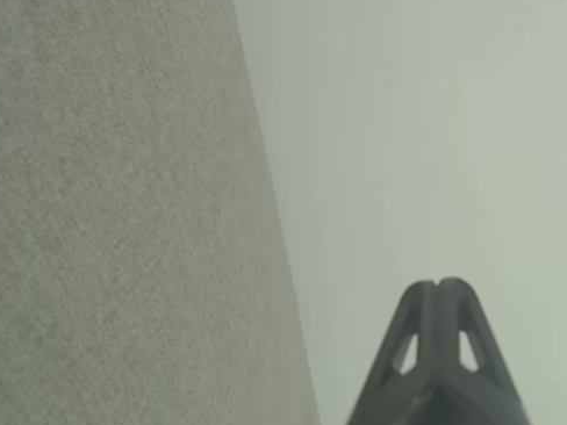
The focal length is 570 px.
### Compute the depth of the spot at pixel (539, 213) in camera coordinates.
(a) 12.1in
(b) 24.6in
b

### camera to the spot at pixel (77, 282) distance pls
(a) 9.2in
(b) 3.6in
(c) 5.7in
a

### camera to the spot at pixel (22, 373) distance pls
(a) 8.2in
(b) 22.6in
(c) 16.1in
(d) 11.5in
a

